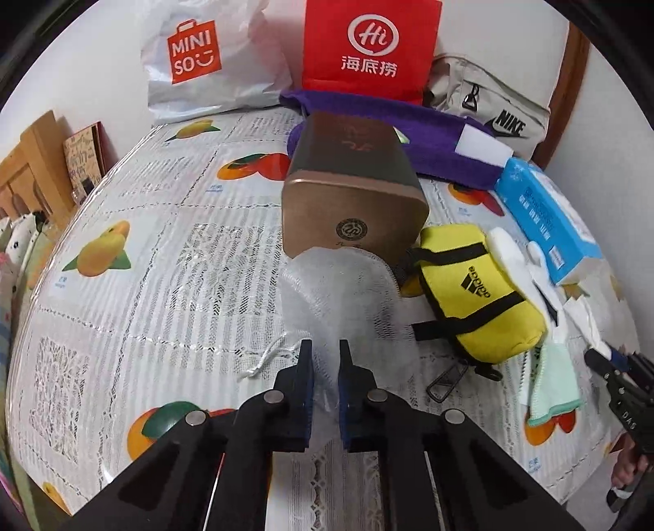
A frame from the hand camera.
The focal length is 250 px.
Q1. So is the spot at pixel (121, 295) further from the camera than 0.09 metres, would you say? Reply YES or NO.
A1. YES.

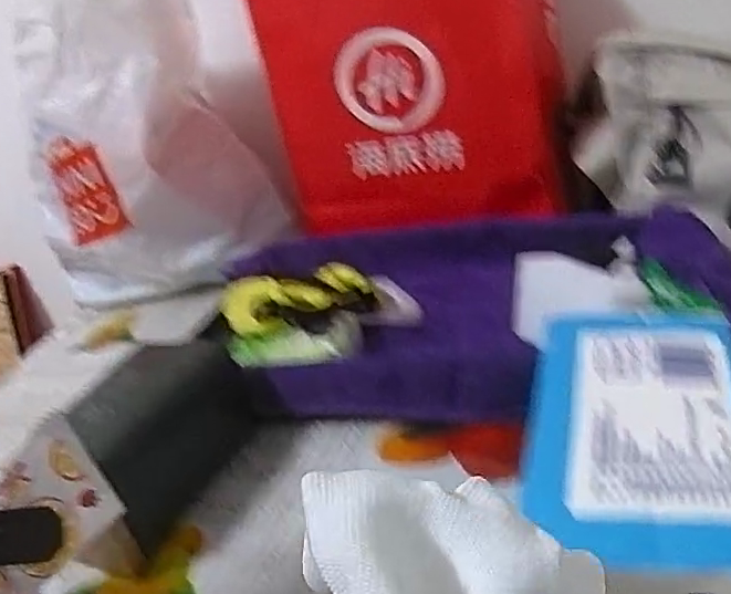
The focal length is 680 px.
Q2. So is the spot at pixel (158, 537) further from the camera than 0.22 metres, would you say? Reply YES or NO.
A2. YES.

